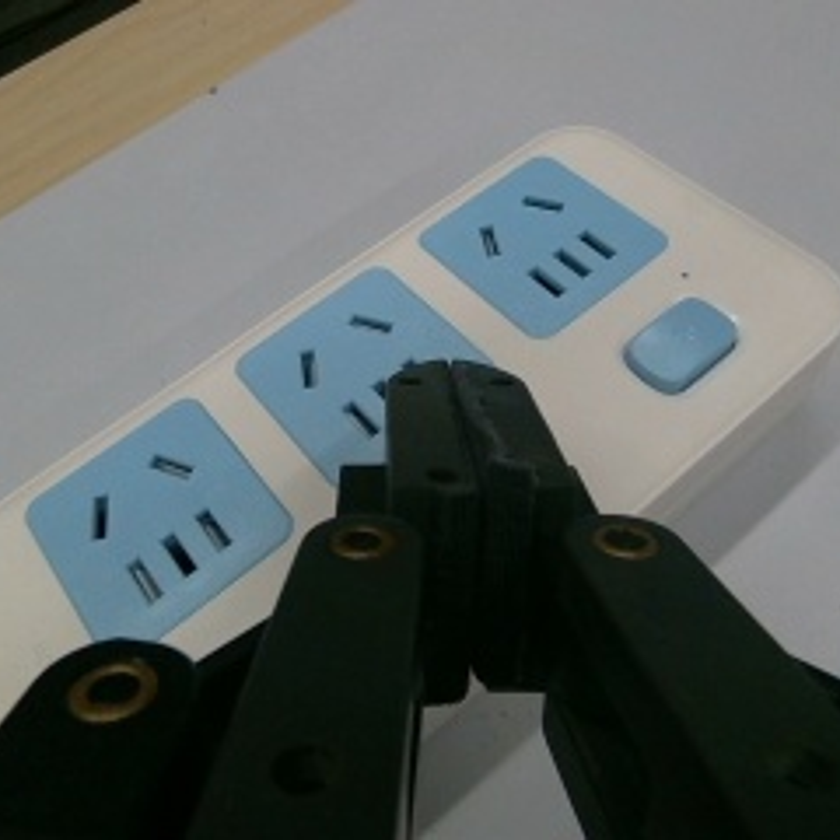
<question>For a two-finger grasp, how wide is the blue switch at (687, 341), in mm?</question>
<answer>The blue switch at (687, 341): about 13 mm.</answer>
